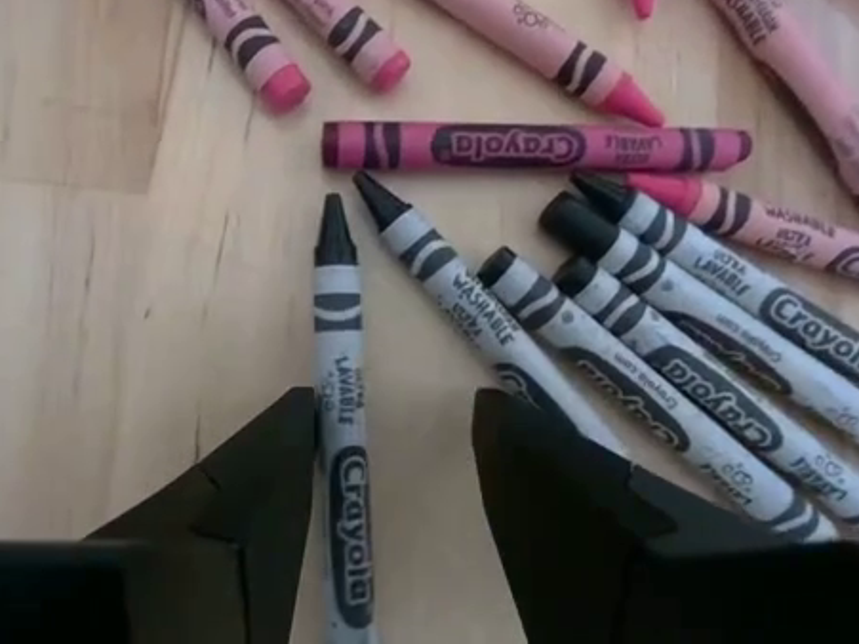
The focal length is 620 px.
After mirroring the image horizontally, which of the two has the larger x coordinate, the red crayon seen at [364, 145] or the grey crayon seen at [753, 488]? the red crayon
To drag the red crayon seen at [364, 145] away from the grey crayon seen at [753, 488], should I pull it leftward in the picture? yes
